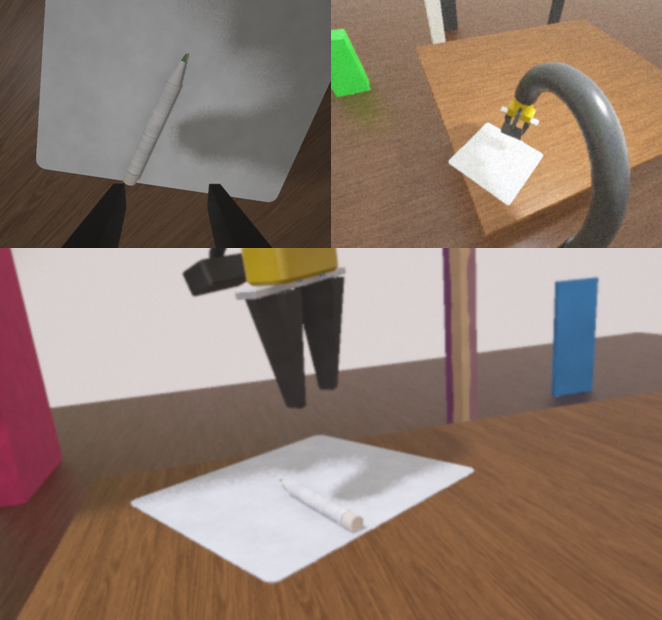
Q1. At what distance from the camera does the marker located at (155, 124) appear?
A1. 20.8 centimeters

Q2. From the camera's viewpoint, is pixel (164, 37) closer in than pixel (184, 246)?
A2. yep

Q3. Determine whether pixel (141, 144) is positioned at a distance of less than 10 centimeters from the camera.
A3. nope

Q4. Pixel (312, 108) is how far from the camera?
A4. 23.4 centimeters

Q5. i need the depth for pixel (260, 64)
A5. 21.4 centimeters

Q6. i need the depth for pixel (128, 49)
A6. 19.9 centimeters

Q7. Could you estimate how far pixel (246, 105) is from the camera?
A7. 22.7 centimeters

